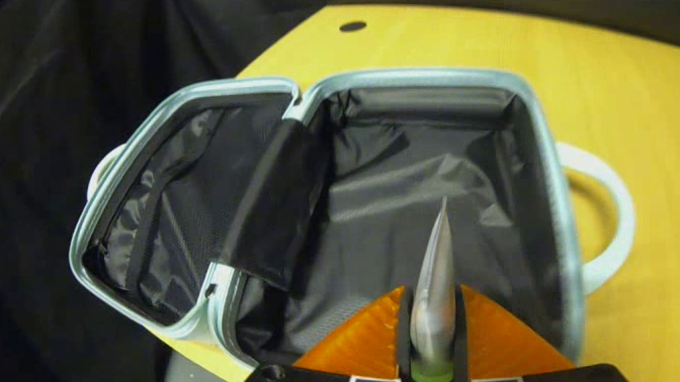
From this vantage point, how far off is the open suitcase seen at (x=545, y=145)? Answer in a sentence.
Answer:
The range from the camera to the open suitcase seen at (x=545, y=145) is 20.9cm.
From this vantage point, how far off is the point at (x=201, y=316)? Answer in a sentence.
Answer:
The range from the camera to the point at (x=201, y=316) is 19.8cm.
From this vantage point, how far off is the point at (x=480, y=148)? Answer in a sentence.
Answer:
The range from the camera to the point at (x=480, y=148) is 29.3cm.
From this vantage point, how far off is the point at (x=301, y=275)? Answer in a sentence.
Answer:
The range from the camera to the point at (x=301, y=275) is 26.2cm.
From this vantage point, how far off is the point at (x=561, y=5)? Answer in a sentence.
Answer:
The range from the camera to the point at (x=561, y=5) is 40.6cm.
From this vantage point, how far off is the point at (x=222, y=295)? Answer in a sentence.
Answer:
The range from the camera to the point at (x=222, y=295) is 20.0cm.
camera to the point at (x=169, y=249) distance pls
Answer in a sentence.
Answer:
From the lens, the point at (x=169, y=249) is about 29.0cm away.
